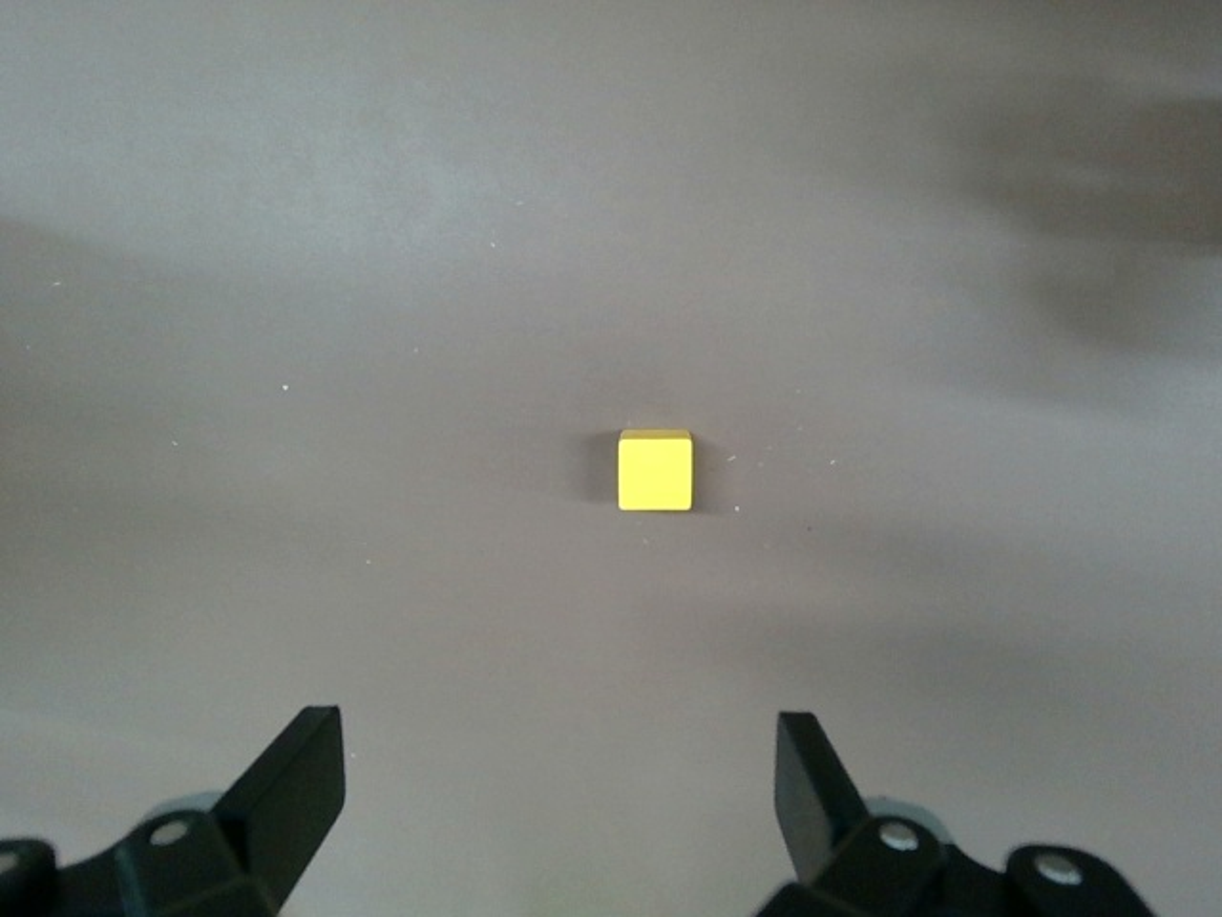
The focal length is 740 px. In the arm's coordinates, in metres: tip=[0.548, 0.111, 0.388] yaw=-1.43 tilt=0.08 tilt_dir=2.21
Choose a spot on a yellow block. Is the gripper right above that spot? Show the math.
Yellow block: pixel (655, 457)
Spot straight below the gripper: (631, 470)
Error right in the picture ≈ 0.016 m
Error up in the picture ≈ 0.009 m
Picture right, in the arm's axes = (cos(yaw), sin(yaw)) = (cos(-1.43), sin(-1.43)) = (0.140, -0.990)
Picture up, in the arm's axes = (-sin(yaw), cos(yaw)) = (0.990, 0.140)
Move = error right × picture right + error up × picture up = 0.016 × (0.140, -0.990) + 0.009 × (0.990, 0.140) = (0.011, -0.015) m
Goal = tip + move = (0.548, 0.111) + (0.011, -0.015) = (0.559, 0.096) m
Length of the move = √(0.011² + (-0.015)²) = 0.019 m
Lined up (within 0.02 m)? 0.019 < 0.02, so yes
